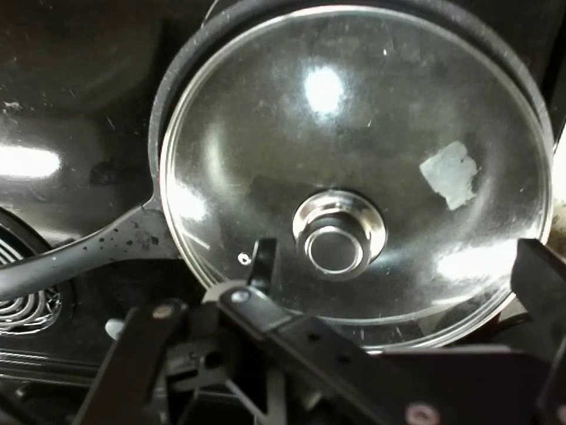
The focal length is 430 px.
Operator: Pick the farther one: pixel x=45, y=319 or the lid at x=338, y=141.
Robot: pixel x=45, y=319
Operator: How long would a straight line from pixel x=430, y=221 to the lid at x=338, y=141 be?
Robot: 0.080 m
Operator: What depth does the camera see pixel x=68, y=336 at?
Robot: 0.596 m
Operator: ok so pixel x=118, y=300 and pixel x=562, y=408, which one is further away from the camera in this shot
Robot: pixel x=118, y=300
Operator: Work out how far pixel x=457, y=301 is from pixel x=226, y=85.
Robot: 0.218 m
Operator: Quick one: depth of pixel x=226, y=85?
Robot: 0.269 m
Operator: Is pixel x=457, y=301 less than 0.8 m out from the lens?
Robot: yes
